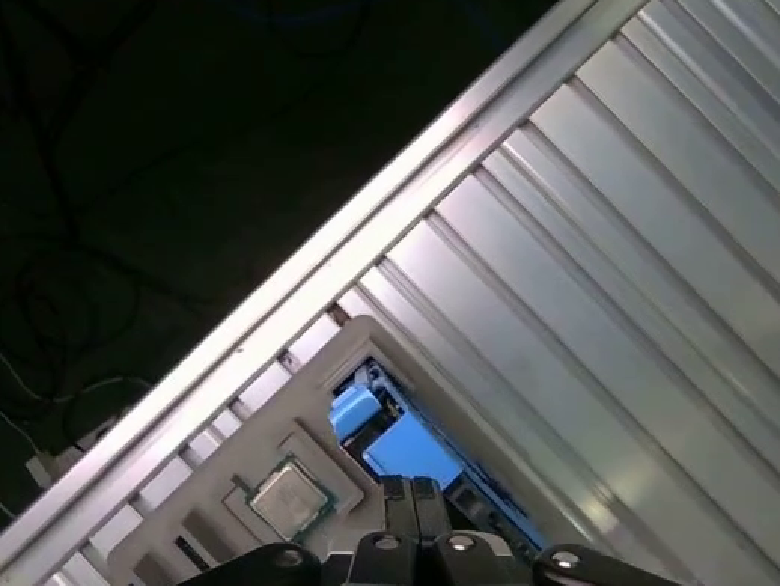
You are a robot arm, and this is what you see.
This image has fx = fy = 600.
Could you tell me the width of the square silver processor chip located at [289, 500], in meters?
around 0.035m

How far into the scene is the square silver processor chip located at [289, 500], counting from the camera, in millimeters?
around 324mm

